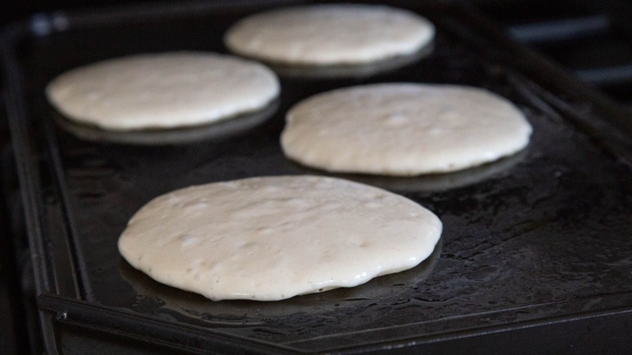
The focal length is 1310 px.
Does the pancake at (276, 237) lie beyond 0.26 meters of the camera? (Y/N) Y.
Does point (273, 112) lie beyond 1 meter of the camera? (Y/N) N.
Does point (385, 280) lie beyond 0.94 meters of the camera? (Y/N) N.
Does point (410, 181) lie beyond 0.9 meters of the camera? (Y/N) N.
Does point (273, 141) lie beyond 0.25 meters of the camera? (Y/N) Y.
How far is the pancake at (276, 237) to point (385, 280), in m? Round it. Estimated: 0.04 meters.
